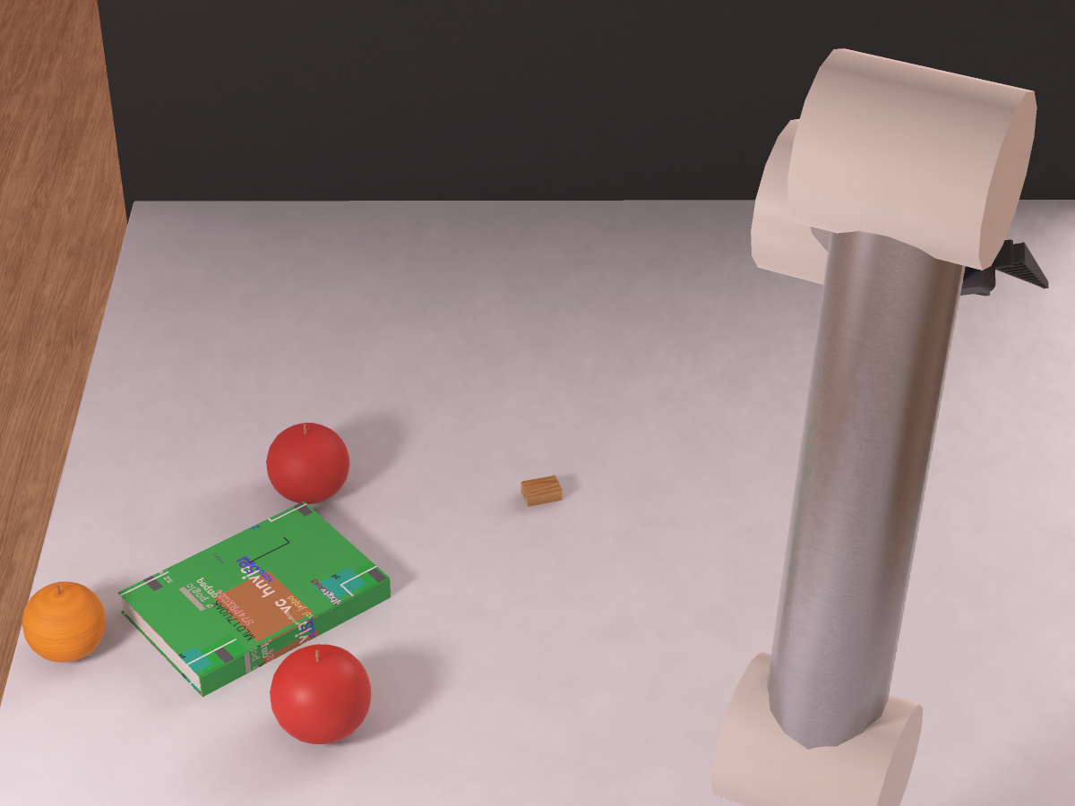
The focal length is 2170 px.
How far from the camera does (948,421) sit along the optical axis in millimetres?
2131

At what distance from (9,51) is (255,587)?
2755 mm

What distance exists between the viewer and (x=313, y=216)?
2.423m

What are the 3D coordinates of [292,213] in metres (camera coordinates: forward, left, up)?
(2.427, 0.274, 0.212)

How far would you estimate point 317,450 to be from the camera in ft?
6.528

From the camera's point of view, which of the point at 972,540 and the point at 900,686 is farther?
the point at 972,540

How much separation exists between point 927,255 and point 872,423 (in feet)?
0.391

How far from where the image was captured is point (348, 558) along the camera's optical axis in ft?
6.351

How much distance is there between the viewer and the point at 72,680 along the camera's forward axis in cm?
184.8

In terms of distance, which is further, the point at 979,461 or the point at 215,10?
the point at 215,10

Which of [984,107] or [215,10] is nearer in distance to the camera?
[984,107]

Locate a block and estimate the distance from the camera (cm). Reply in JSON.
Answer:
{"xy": [541, 491], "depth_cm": 202.4}

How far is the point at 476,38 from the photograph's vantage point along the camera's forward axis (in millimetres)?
2324

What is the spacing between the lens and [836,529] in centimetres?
139.9

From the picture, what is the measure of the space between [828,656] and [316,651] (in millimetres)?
481

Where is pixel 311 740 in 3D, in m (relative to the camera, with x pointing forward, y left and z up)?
(1.760, 0.183, -0.273)

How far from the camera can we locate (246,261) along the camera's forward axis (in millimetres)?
2352

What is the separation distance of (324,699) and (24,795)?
253mm
